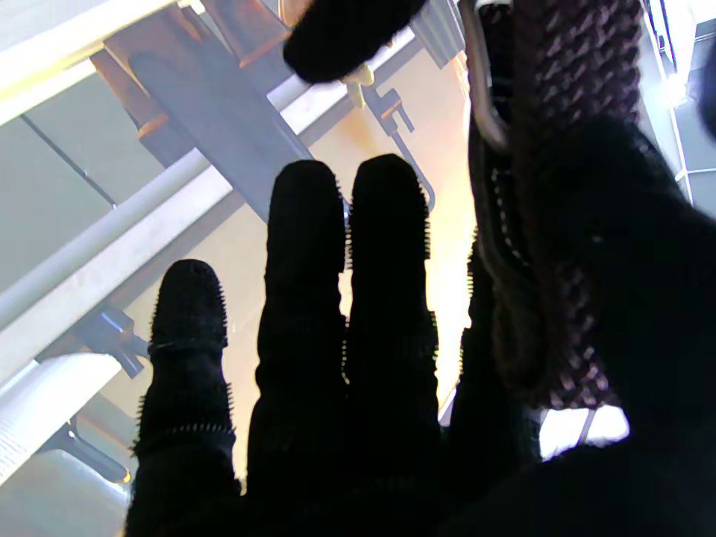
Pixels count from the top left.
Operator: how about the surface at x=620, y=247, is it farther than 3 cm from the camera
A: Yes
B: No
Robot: A
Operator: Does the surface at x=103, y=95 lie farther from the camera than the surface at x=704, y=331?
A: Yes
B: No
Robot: A
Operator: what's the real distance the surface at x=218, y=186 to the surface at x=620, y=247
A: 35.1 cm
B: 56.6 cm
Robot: A
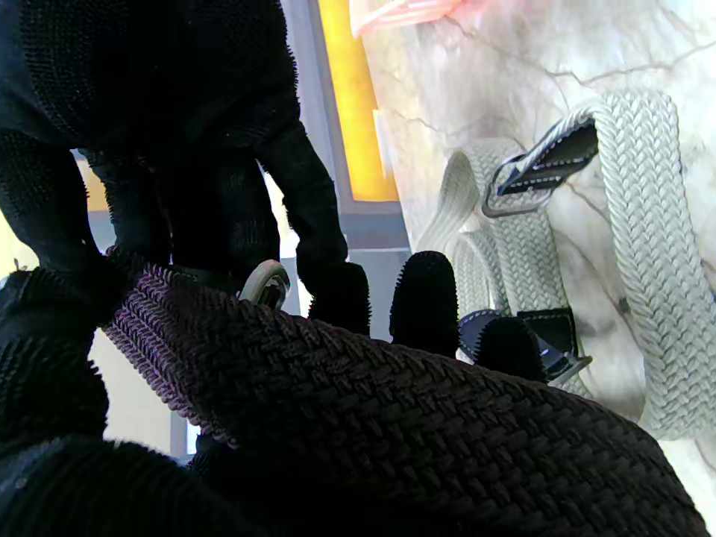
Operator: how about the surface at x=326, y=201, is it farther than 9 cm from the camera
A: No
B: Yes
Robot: B
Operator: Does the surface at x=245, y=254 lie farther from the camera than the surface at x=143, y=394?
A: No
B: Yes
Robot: A
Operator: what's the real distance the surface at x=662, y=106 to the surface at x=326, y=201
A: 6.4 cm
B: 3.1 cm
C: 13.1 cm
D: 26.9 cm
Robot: C
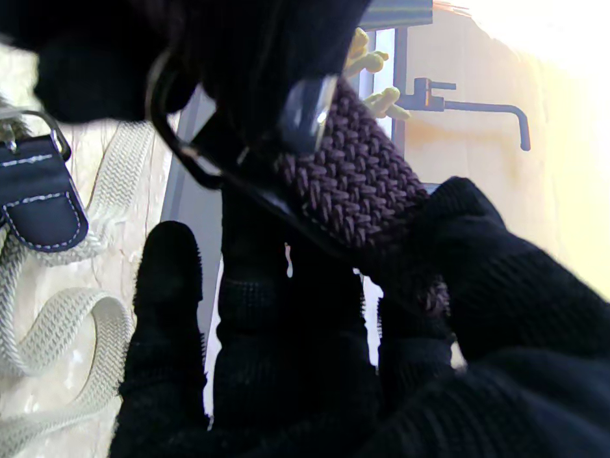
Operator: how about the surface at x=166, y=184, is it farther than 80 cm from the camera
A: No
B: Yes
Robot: A
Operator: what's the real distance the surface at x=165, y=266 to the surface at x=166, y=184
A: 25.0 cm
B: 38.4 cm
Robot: B
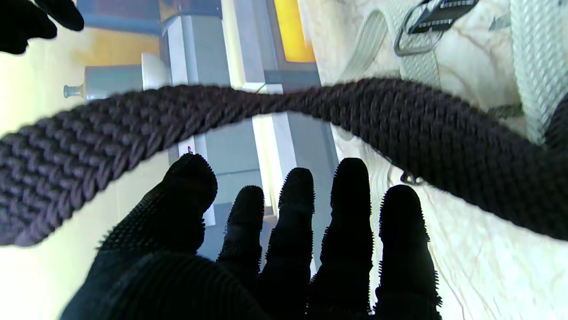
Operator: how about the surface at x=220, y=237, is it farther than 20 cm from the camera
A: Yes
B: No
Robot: A
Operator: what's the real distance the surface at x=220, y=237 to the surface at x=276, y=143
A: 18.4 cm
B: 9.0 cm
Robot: A
